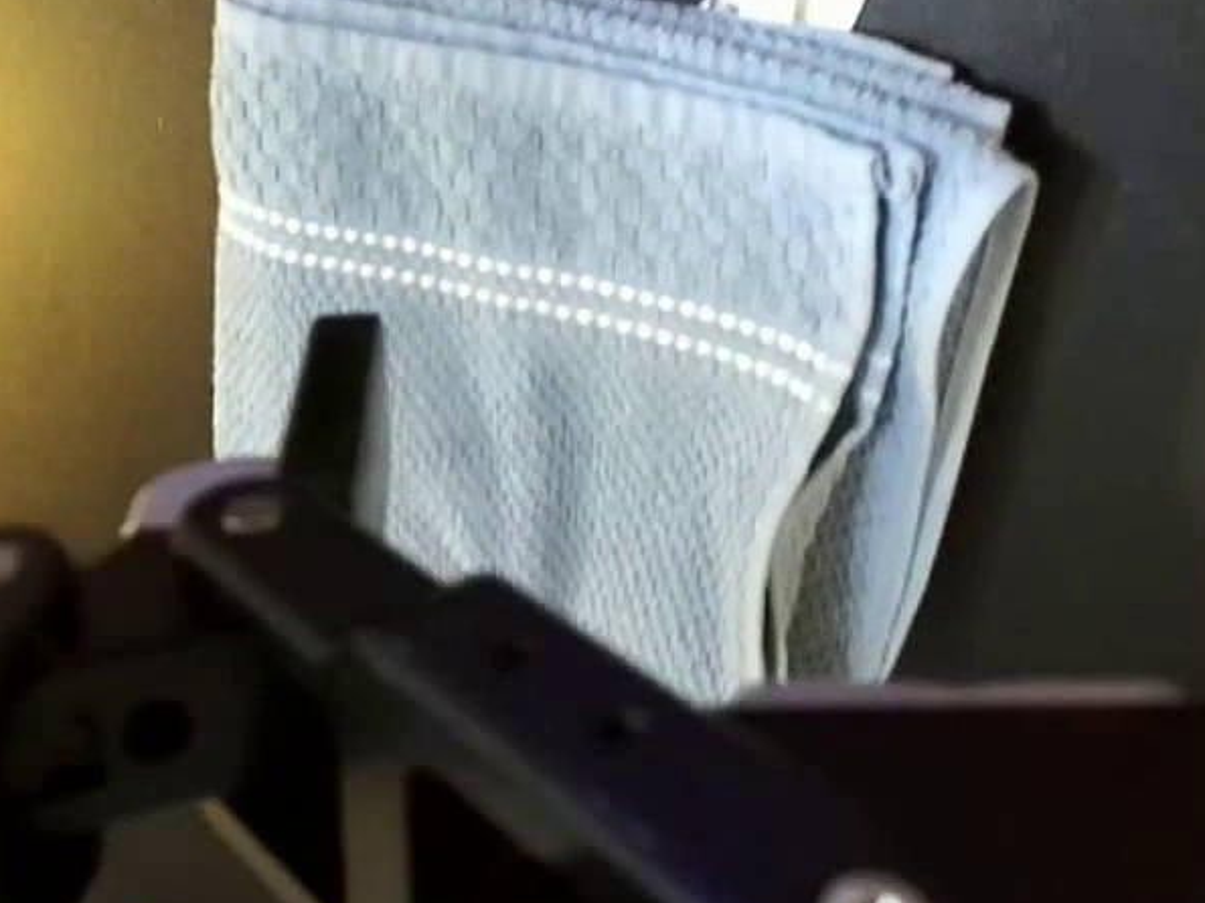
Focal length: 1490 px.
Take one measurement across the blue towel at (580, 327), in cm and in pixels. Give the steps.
Physical size ≈ 20.9 cm
Edges: (218, 253), (972, 407)
Apparent size = √((972 − 218)² + (407 − 253)²) = 770 px
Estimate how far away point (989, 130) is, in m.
0.329
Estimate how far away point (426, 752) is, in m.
0.089
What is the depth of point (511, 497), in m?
0.403
